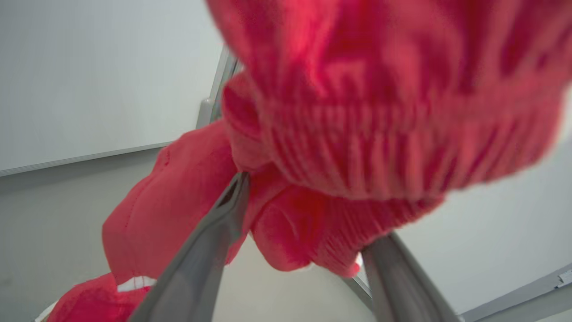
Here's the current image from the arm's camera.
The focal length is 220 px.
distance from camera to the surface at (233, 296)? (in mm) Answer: The depth is 575mm.
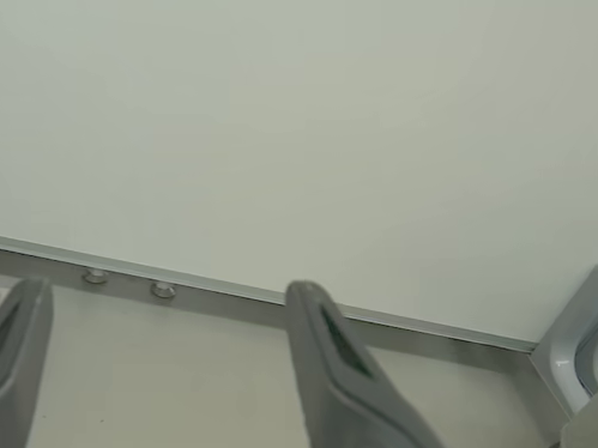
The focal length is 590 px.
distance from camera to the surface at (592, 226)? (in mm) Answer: The depth is 840mm.
